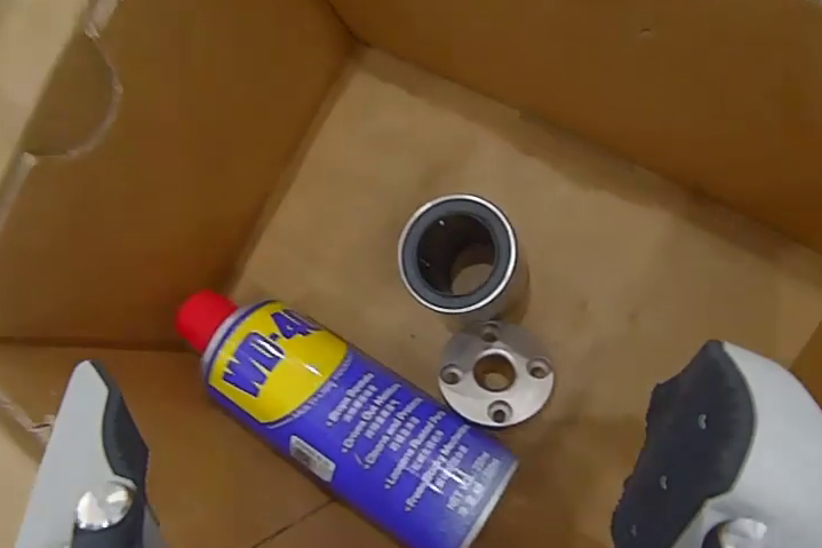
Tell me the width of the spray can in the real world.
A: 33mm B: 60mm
B
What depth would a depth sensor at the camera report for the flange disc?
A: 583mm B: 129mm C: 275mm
C
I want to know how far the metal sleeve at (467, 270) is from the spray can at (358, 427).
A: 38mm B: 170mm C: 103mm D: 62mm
C
